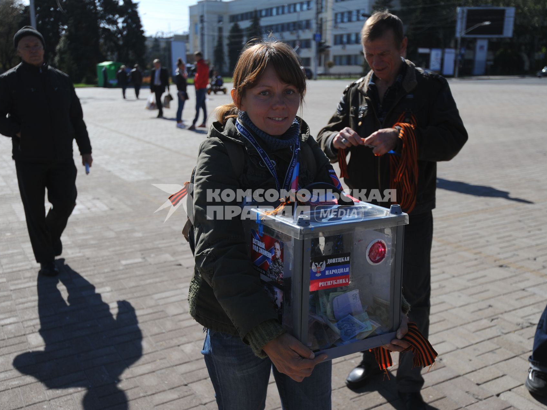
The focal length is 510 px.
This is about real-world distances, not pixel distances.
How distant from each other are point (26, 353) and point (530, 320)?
12.2 ft

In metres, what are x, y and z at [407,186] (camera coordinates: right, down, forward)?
(0.72, -0.10, 2.76)

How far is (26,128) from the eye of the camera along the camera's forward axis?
4533 mm

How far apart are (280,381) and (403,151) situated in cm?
140

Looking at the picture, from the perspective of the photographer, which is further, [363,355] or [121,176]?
[121,176]

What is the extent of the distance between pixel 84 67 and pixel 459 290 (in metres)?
52.8

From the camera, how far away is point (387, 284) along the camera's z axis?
1.66 m

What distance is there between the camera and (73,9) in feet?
165

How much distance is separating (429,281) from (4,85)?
3.91 meters

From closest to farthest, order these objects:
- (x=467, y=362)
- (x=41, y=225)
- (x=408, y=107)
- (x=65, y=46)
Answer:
1. (x=408, y=107)
2. (x=467, y=362)
3. (x=41, y=225)
4. (x=65, y=46)

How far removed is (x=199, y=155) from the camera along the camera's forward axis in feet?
5.70

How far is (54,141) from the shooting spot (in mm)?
4608

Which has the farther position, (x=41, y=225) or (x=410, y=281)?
(x=41, y=225)

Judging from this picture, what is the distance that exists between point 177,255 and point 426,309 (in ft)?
9.90

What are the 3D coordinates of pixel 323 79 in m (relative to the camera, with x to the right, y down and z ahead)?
(6.25, -15.65, 63.63)

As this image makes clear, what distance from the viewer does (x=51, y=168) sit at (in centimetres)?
472

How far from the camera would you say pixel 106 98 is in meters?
29.5

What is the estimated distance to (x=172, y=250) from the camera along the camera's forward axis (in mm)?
5491

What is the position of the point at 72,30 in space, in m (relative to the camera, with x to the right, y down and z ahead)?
(-20.02, -17.34, 50.76)

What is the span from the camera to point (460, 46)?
74.6 meters

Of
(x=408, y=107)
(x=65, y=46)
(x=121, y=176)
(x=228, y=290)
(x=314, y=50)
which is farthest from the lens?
(x=314, y=50)

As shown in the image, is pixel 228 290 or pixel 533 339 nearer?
pixel 228 290

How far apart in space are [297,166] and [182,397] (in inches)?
75.2
